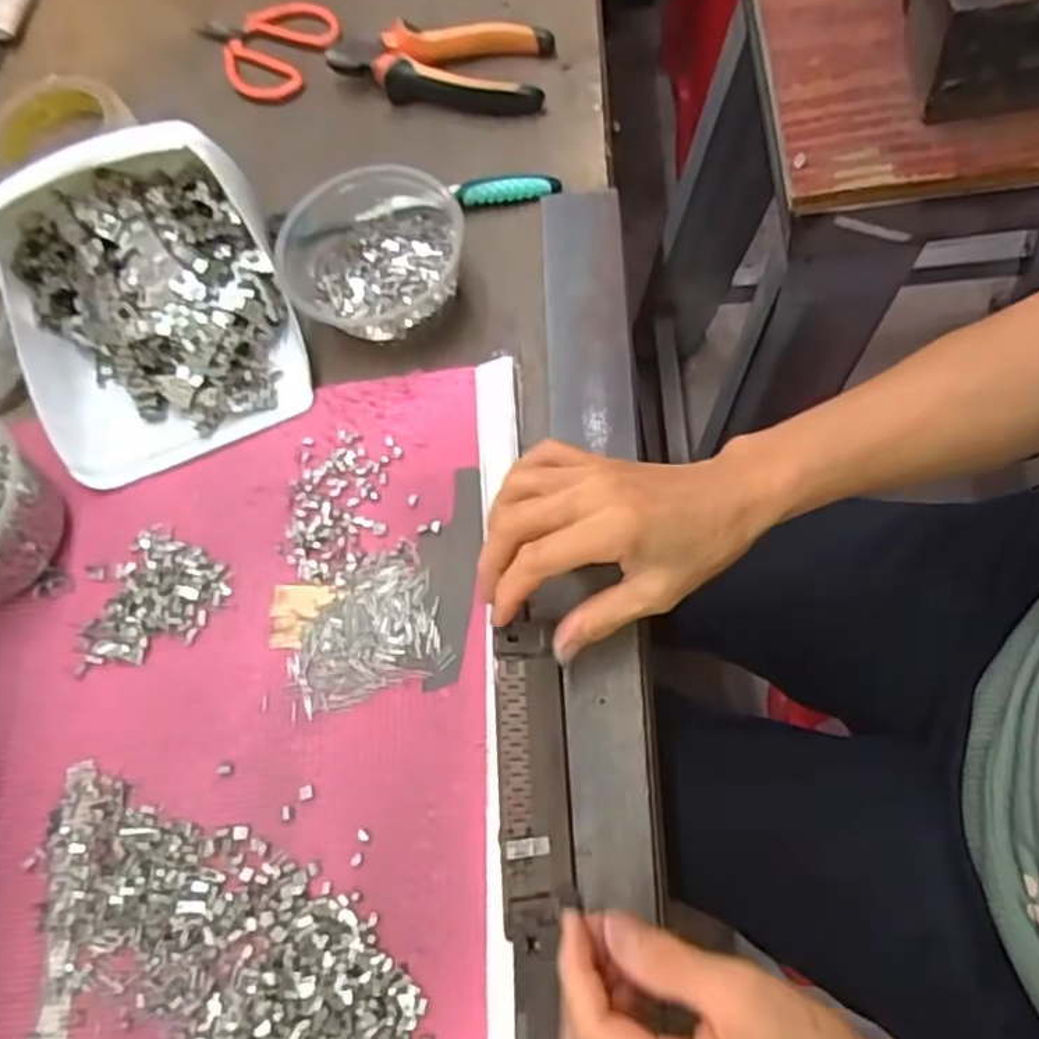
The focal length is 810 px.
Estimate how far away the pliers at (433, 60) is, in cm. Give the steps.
Opposite edges: (325, 54), (552, 57)
Actual size parallel to the image plane ~ 15.3 cm
Size in pixels = sqrt((552 - 325)**2 + (57 - 54)**2) = 227 px
Distance from the camera = focal length * actual size / size in pixels = 810 * 15.3 / 227 = 54.6 cm
